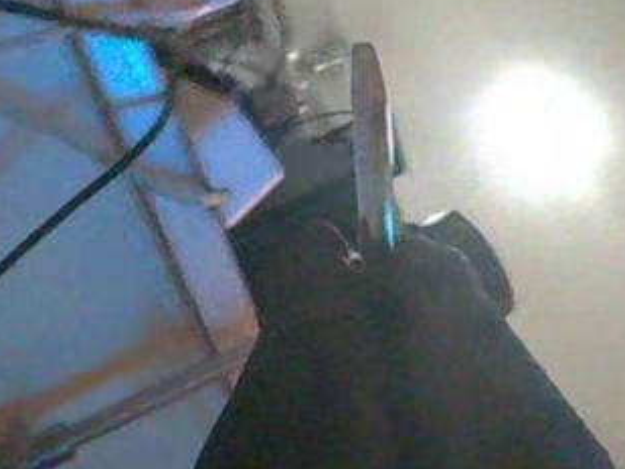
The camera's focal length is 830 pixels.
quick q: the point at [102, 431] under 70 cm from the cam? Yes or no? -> yes
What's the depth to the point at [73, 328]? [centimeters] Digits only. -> 52.5
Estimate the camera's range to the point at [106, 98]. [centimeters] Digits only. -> 47.2
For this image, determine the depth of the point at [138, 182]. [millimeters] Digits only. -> 502
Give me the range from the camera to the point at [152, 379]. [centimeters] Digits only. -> 56.0
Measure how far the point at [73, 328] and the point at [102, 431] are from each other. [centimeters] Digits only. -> 6.8
